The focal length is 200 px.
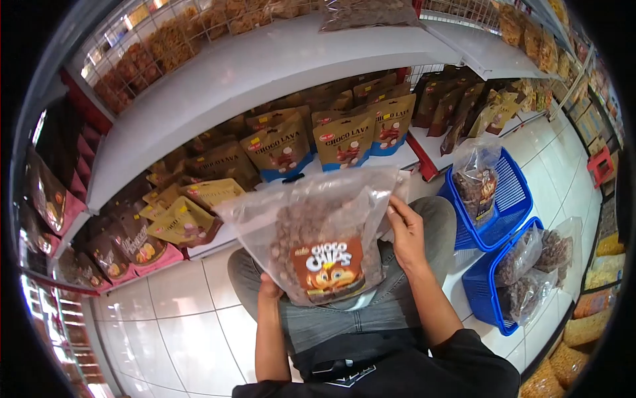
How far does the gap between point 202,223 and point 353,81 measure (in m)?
0.66

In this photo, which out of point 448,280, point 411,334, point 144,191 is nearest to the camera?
point 411,334

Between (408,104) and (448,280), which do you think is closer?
(408,104)

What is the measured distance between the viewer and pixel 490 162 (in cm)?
54.5

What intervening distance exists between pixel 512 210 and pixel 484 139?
1.225ft

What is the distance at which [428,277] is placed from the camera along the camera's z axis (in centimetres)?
33.7

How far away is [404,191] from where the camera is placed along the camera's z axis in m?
0.37

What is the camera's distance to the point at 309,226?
361 mm

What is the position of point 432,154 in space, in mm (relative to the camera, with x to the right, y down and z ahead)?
(426, -169, 685)

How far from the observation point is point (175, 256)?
585mm

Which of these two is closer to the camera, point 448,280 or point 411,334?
point 411,334

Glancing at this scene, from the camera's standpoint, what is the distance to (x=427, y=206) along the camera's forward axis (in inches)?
17.95

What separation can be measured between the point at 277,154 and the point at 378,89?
1.159ft

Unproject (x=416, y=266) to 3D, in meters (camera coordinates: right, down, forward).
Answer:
(0.182, 0.130, 0.342)

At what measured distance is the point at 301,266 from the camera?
0.34 metres

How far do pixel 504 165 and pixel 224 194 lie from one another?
1024mm

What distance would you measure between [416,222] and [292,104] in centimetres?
43.3

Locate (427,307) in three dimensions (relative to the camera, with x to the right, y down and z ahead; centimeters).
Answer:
(22.1, 22.7, 33.6)

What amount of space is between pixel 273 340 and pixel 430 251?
42.1 cm

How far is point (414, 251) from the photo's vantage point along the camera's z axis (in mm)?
339

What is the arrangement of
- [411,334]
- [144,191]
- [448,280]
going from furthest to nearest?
[448,280] > [144,191] > [411,334]

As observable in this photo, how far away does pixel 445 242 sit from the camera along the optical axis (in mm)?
432
